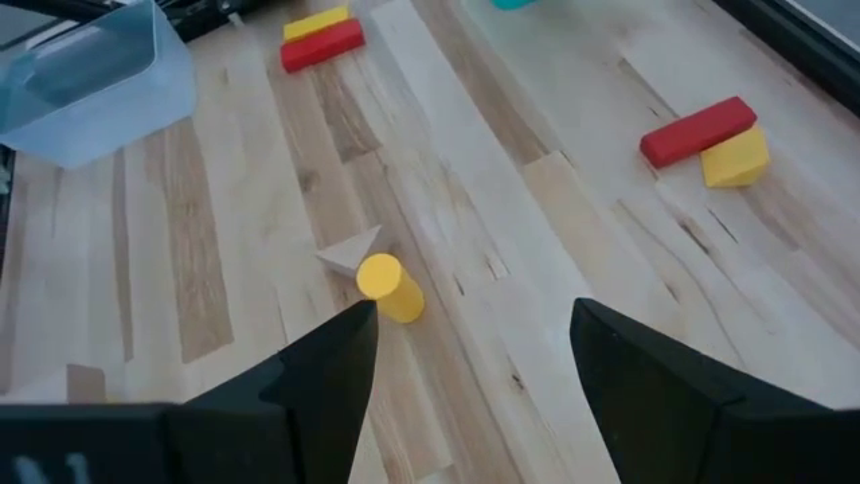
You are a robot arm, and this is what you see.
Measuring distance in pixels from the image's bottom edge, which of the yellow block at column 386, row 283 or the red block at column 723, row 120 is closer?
the yellow block
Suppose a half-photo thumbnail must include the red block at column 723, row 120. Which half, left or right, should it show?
right
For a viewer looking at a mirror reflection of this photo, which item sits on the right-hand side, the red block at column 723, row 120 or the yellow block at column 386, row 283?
the yellow block
